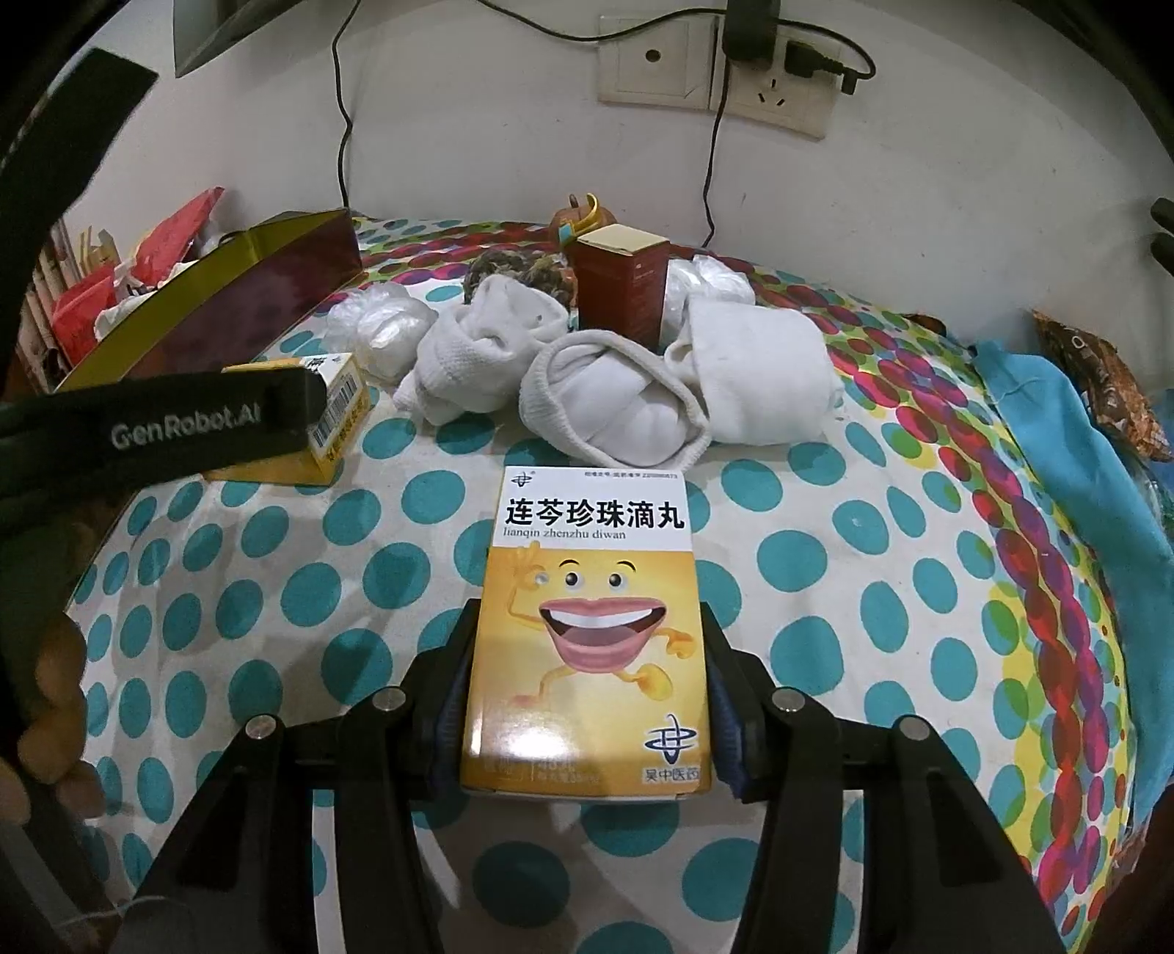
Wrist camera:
Q: Going by the picture, should the dotted cloth at (894,564) be shifted right or left to make it less off-centre?
Options: right | left
A: left
Q: After a horizontal flip of this frame, like a selfie preview, where would the dotted cloth at (894,564) appear: left or right?
Options: left | right
A: left
